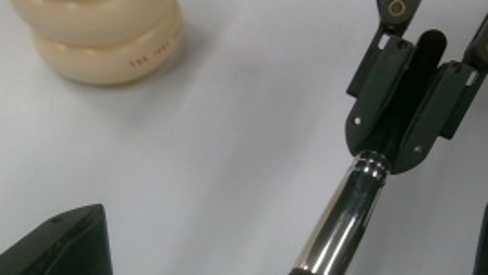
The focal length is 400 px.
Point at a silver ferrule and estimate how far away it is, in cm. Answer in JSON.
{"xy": [337, 234], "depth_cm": 11.2}
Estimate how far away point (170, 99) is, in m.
0.267
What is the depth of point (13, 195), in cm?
22.6
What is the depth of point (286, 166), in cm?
24.2
